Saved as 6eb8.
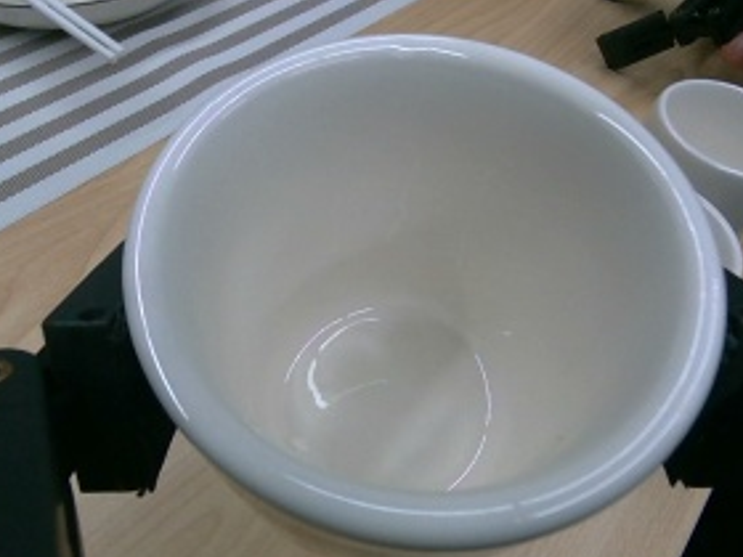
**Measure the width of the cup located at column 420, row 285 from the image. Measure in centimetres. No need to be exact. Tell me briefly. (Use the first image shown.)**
Just about 8cm.

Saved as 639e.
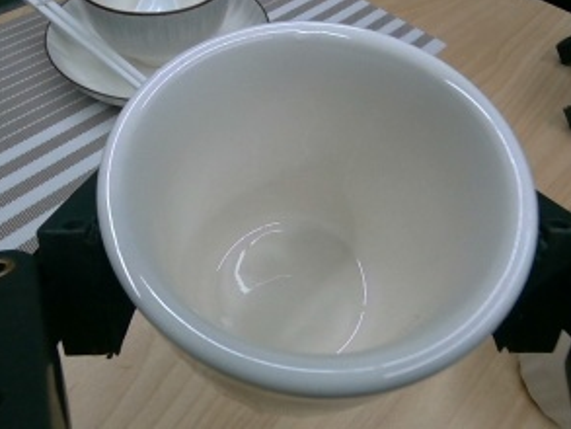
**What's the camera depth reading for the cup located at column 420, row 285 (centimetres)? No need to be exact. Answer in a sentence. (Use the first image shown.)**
I'd estimate 13cm.

